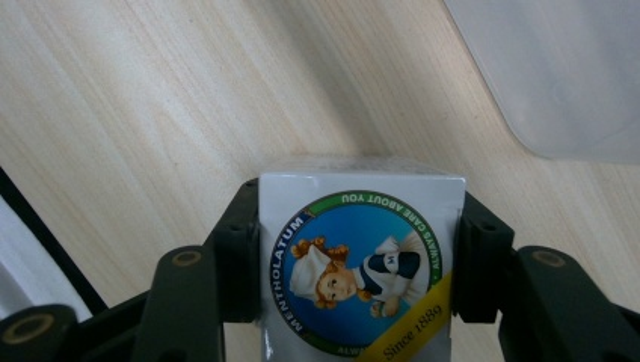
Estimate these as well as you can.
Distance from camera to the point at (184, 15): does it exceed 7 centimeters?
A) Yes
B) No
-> A)
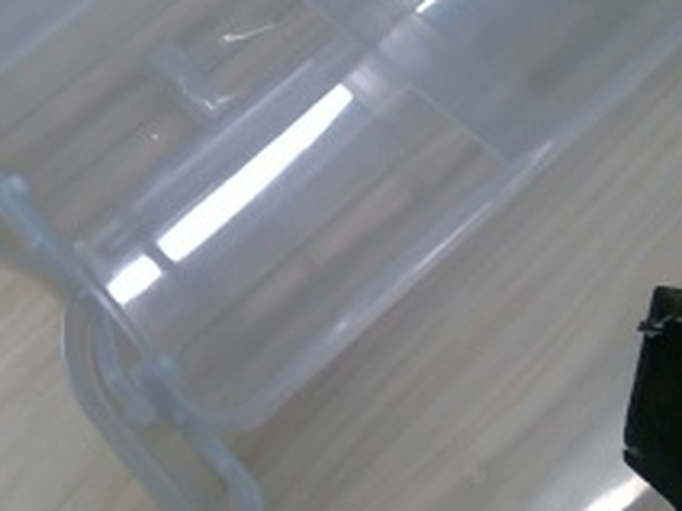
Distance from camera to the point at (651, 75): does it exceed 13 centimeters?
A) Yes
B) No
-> A)
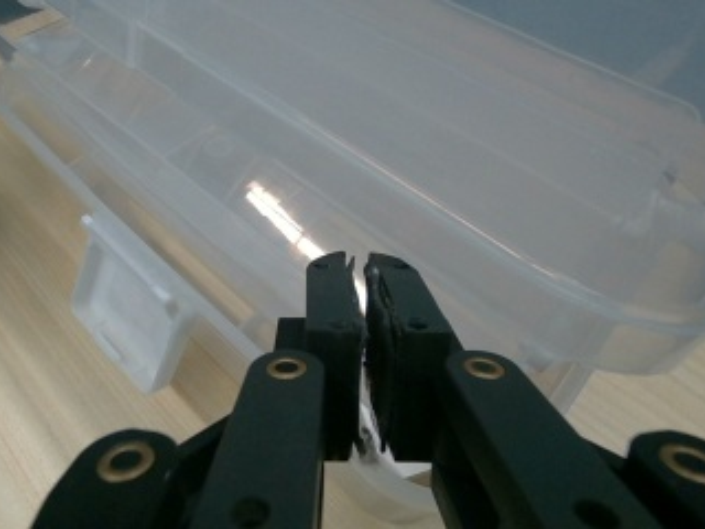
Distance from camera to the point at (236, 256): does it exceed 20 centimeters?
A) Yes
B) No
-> A)
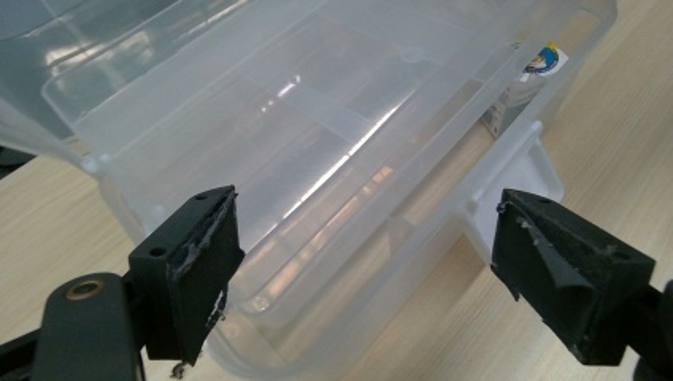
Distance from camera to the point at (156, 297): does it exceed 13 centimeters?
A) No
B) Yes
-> A)
